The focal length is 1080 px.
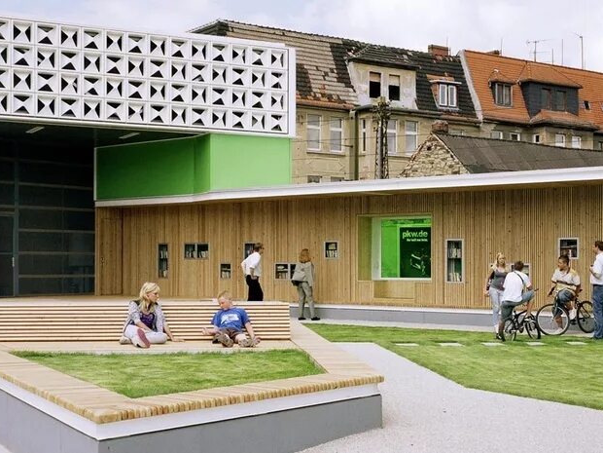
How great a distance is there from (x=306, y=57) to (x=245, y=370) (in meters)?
38.7

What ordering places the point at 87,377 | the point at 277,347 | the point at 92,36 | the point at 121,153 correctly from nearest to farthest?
1. the point at 87,377
2. the point at 277,347
3. the point at 92,36
4. the point at 121,153

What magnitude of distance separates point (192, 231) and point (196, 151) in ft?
7.61

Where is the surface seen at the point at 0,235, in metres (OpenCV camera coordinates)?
(-8.72, 0.25, 31.10)

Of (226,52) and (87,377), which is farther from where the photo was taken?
(226,52)

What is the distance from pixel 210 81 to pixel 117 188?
534 centimetres

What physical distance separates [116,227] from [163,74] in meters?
6.67

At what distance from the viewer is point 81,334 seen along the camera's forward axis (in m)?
15.2

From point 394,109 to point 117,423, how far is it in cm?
4428

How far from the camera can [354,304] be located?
86.9ft

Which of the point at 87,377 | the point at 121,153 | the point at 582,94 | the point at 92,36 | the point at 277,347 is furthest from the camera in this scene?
the point at 582,94

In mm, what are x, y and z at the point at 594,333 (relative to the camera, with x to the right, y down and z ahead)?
(5435, 1983, 20060)

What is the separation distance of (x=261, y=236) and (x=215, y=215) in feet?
5.84

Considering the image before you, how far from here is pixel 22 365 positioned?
11.1 metres

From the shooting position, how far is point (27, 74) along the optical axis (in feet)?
84.6

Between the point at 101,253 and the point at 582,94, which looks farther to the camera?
the point at 582,94

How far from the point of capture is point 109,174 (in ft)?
106

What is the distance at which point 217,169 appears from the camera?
93.8ft

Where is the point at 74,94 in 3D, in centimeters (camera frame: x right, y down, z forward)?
(-557, -324, 2635)

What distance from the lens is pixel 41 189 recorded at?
32054 millimetres

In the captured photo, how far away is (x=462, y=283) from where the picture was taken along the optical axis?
81.6 ft

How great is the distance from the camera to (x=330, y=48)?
50.9 metres
